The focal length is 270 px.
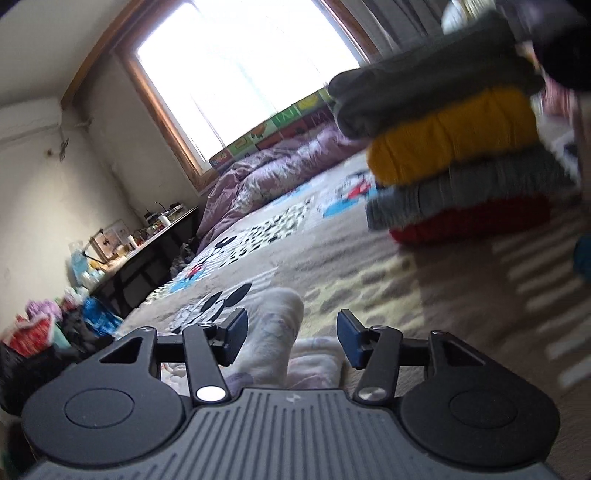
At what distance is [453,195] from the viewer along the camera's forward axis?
0.223m

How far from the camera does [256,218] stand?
3.728 feet

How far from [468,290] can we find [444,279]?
3.2 cm

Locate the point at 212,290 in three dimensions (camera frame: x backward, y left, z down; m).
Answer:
(-0.606, 0.181, 0.093)

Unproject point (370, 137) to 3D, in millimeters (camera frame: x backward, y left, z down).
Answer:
(-263, -82, -117)

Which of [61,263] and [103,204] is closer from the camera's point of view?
[61,263]

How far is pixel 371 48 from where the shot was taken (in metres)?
1.242

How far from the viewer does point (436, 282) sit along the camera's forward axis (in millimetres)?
226

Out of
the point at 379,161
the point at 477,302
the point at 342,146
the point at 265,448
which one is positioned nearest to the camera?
the point at 265,448

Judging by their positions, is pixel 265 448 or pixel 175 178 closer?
pixel 265 448

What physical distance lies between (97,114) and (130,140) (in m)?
0.546

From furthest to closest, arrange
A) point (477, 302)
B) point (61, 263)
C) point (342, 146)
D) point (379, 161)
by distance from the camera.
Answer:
point (61, 263) → point (342, 146) → point (379, 161) → point (477, 302)

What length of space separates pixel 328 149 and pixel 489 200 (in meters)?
1.109

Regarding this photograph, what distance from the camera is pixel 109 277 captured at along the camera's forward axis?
1.206 metres

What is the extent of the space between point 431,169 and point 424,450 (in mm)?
249

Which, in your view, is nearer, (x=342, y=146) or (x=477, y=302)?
(x=477, y=302)

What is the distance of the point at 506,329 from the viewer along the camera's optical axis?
0.449 ft

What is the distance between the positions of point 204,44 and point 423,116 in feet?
6.368

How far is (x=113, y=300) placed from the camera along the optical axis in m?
1.316

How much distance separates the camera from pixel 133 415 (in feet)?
0.138

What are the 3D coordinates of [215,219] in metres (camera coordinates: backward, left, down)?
(-1.609, 0.461, -0.181)

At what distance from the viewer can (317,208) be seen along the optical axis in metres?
0.709

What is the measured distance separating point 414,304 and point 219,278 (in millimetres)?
523
